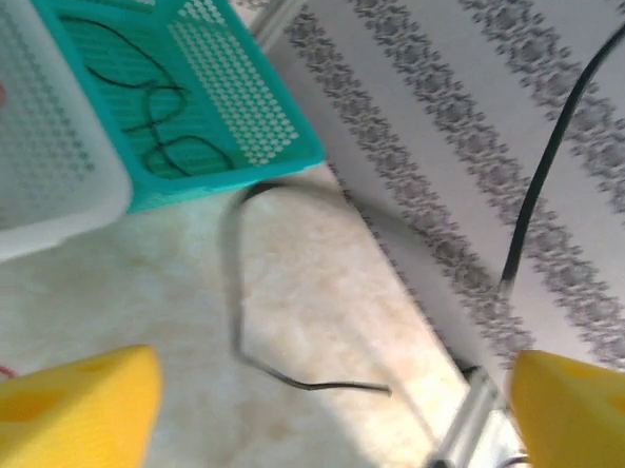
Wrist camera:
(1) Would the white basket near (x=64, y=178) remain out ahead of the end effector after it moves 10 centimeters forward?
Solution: yep
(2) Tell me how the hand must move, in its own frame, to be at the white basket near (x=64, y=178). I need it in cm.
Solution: left 20.6 centimeters; down 3.9 centimeters; forward 22.5 centimeters
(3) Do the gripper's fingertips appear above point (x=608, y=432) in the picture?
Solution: yep
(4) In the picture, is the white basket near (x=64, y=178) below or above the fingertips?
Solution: above
